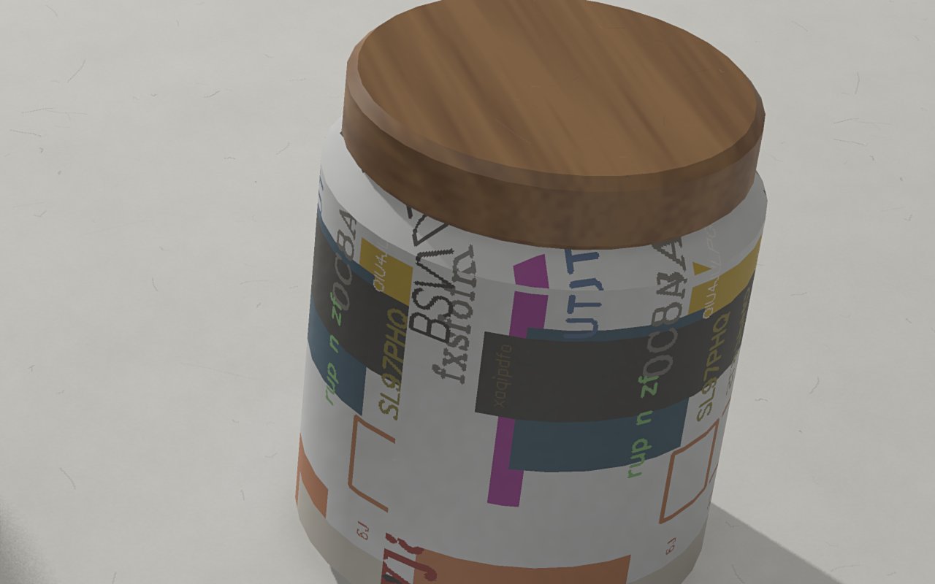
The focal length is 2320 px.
Query: Determine whether the jar at [527, 296] is positioned at a distance of less than 20 cm from the camera.
Result: Nope.
Query: Determine whether point [302, 206] is positioned at a distance of less than 33 cm from the camera.
Result: Nope.
Query: Determine whether point [445, 319] is positioned at a distance of less than 26 cm from the camera.
Result: Nope.
